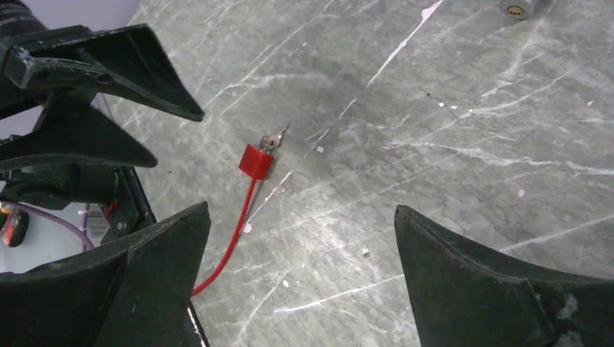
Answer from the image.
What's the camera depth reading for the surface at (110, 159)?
275 millimetres
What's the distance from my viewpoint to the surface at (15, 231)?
679 millimetres
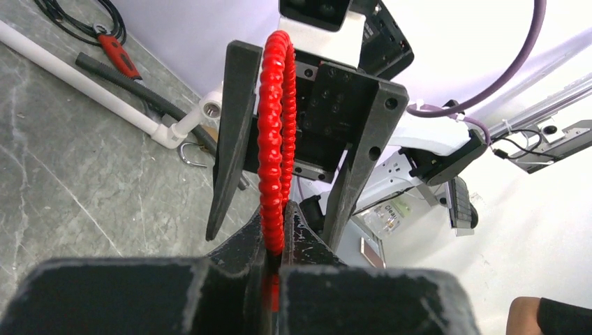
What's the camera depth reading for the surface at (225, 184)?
179 millimetres
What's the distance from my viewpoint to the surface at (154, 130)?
552 millimetres
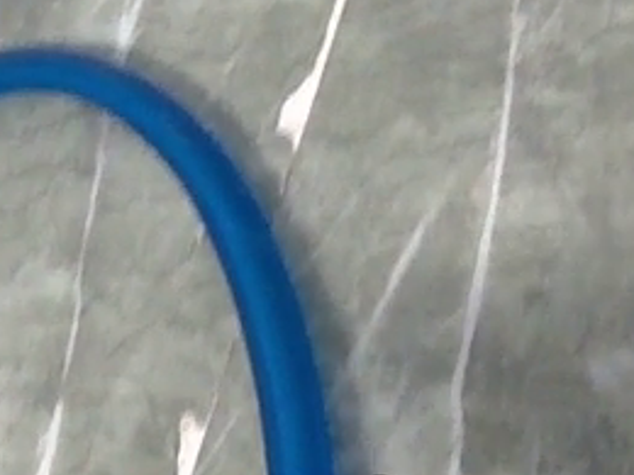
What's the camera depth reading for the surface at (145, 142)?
250 millimetres
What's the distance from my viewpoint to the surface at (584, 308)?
188 millimetres
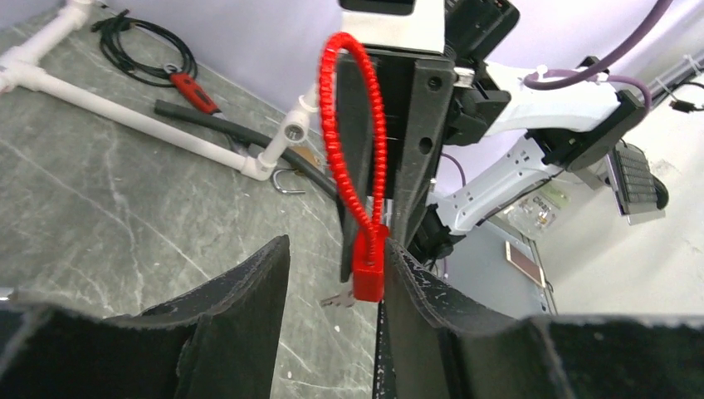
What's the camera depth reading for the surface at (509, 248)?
1000 millimetres
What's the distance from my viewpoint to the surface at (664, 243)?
1369 millimetres
